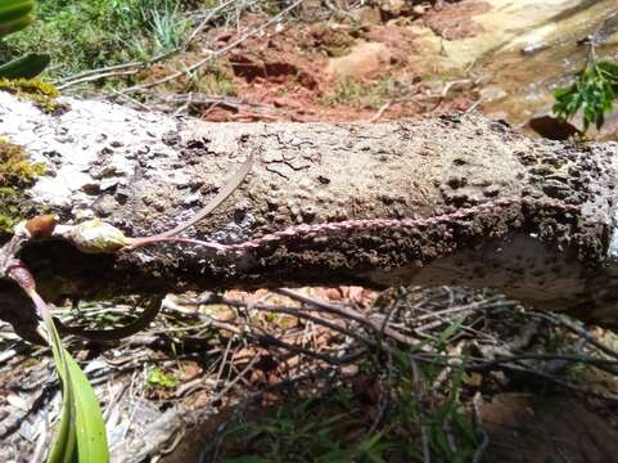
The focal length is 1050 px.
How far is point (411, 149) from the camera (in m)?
0.474
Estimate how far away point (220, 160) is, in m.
0.464
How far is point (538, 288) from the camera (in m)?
0.492
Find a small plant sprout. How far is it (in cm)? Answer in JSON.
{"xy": [120, 241], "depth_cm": 44.5}
